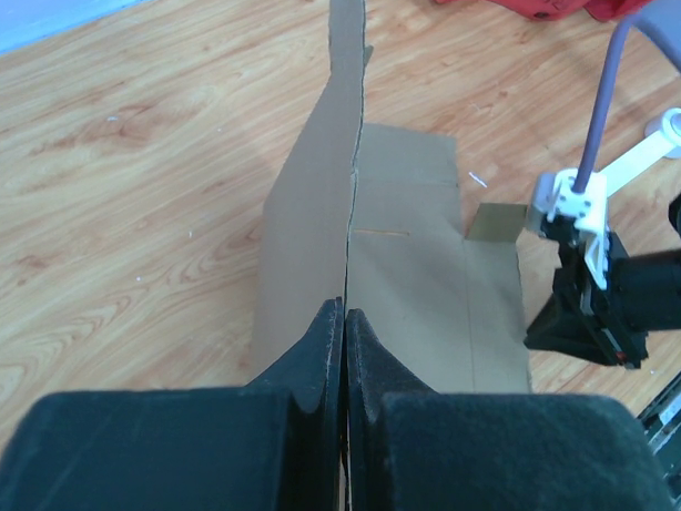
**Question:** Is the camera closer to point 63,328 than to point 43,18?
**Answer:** yes

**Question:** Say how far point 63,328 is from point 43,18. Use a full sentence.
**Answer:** The estimated distance from point 43,18 to point 63,328 is 360 mm.

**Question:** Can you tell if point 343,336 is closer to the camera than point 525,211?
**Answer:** yes

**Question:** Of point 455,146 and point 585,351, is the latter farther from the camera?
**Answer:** no

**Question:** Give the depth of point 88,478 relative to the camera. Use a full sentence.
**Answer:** In this image, the depth of point 88,478 is roughly 30 mm.

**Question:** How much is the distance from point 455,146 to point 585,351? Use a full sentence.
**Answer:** Measured point to point, point 455,146 and point 585,351 are 268 mm apart.

